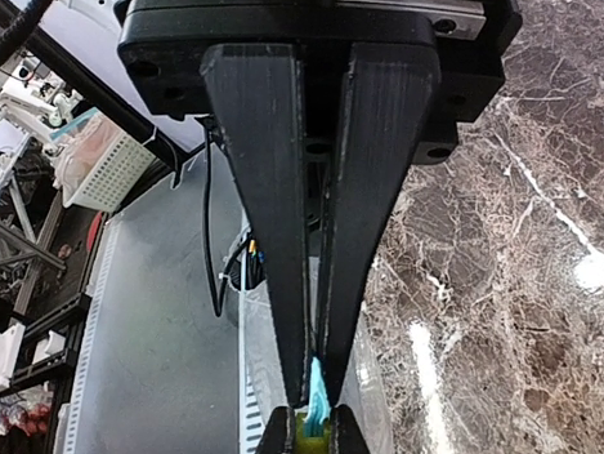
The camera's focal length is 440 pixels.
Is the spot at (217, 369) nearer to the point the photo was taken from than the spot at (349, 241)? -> no
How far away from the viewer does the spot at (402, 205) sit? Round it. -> 41 centimeters
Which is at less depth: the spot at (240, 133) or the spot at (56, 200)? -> the spot at (240, 133)
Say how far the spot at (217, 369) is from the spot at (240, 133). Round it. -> 40 centimeters
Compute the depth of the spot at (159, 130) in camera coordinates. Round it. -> 72 centimeters
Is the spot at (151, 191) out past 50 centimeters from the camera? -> yes
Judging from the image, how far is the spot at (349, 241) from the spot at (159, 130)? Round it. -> 70 centimeters
